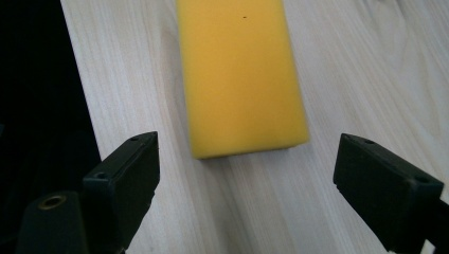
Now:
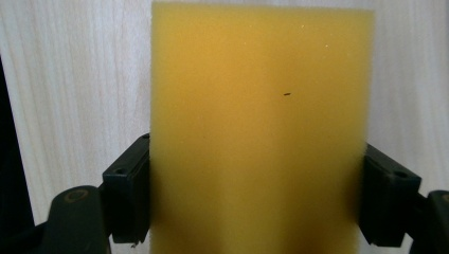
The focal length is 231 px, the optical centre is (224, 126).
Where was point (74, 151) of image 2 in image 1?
[121, 82]
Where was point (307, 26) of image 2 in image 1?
out of view
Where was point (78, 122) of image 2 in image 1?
[122, 62]
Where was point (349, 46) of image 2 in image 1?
out of view
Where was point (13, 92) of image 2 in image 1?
[76, 50]
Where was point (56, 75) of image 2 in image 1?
[105, 35]
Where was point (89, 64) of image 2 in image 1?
[127, 25]
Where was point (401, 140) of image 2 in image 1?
[343, 39]
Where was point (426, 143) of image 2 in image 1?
[360, 38]
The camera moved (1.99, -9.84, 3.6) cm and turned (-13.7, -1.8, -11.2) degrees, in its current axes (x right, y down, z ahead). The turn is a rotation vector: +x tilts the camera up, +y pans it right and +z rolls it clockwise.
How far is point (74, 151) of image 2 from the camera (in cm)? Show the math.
Same point in image 1: (121, 82)
Lens distortion: small
With the camera's turn undone = (121, 82) rotated by (13.7, 1.8, 11.2) degrees = (138, 1)
Disparity in y = 1 - 151 = -150 px
Pixels from centre = 1 - 126 = -125 px
Depth = (focal length * move down - pixels from centre * move ahead) / disparity = (231 * (-9.84) - (-125) * 3.6) / (-150) = (-2273.04 - (-450)) / (-150) = -1823.04 / (-150) = 12.2 cm
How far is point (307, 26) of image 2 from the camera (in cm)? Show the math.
Same point in image 1: out of view, so can't triangulate
Depth ≈ 5.9 cm
